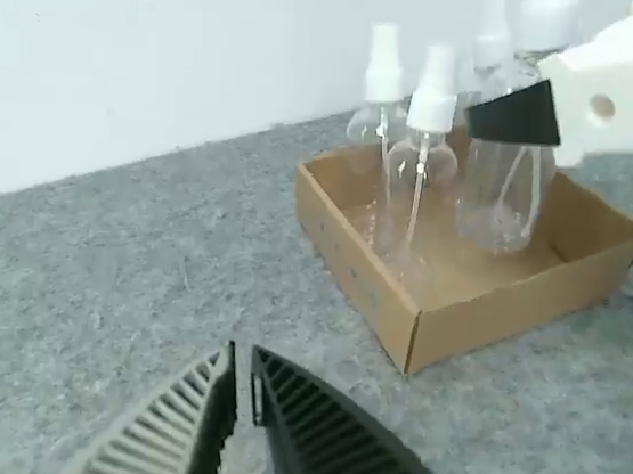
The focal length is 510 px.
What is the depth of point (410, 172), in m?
0.309
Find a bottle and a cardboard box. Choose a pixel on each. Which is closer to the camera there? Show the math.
Bottle: pixel (423, 161), depth ≈ 29.9 cm
Cardboard box: pixel (484, 297), depth ≈ 25.9 cm
Comparison: 25.9 < 29.9
Answer: cardboard box
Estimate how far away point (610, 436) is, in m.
0.239
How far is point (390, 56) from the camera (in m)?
0.290
